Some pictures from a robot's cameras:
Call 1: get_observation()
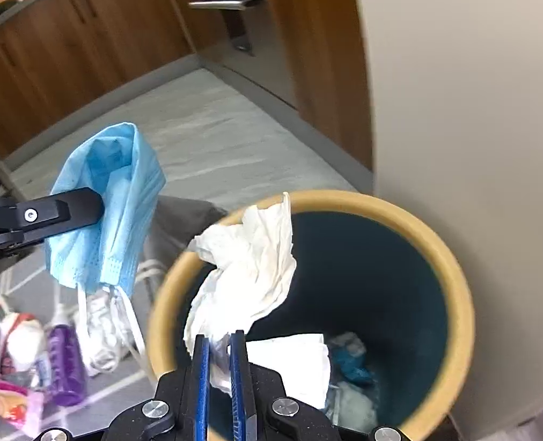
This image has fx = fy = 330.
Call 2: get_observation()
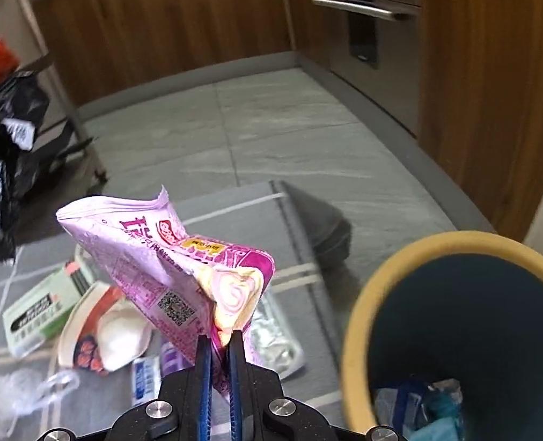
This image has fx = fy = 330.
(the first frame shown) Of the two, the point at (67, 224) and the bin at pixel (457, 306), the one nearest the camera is the point at (67, 224).
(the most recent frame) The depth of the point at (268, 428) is seventy millimetres.
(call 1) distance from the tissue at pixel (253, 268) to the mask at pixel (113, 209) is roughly sixty-six millimetres
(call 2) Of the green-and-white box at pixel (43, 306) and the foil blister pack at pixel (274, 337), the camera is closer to the foil blister pack.
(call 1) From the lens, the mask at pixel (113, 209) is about one hundred thirty-two millimetres away.
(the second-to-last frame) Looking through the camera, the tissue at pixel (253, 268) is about one hundred thirty-five millimetres away.
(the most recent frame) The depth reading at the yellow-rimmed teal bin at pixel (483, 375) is three hundred twenty-eight millimetres.
